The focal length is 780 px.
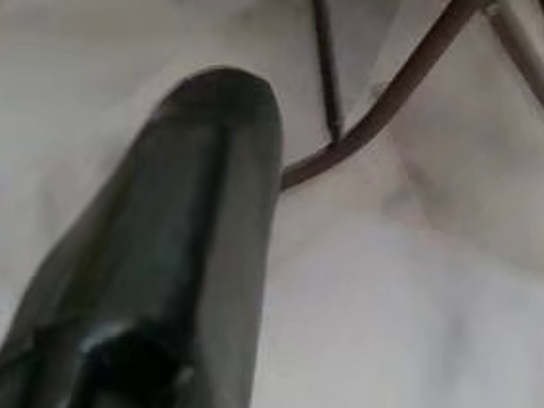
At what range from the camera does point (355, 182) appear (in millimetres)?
802

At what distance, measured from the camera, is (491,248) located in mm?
751

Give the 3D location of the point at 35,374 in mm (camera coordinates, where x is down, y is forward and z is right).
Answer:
(14, 70, -20)

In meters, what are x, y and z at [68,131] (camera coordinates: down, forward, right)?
(-0.080, 0.857, -0.215)

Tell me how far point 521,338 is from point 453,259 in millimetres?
99

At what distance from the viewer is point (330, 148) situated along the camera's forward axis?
2.573 ft

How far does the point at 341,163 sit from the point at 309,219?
0.070 m

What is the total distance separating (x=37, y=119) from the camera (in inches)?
34.28

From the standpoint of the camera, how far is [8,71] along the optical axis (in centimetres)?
90.7

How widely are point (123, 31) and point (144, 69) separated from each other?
2.70 inches

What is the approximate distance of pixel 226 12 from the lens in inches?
35.58

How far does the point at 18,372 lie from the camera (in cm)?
7.2

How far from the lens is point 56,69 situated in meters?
0.897

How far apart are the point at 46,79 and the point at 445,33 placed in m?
0.461

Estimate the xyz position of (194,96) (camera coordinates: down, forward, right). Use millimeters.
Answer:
(-12, 88, -9)

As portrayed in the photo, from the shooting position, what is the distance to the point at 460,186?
30.85 inches

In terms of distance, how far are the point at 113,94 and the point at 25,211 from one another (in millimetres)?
152
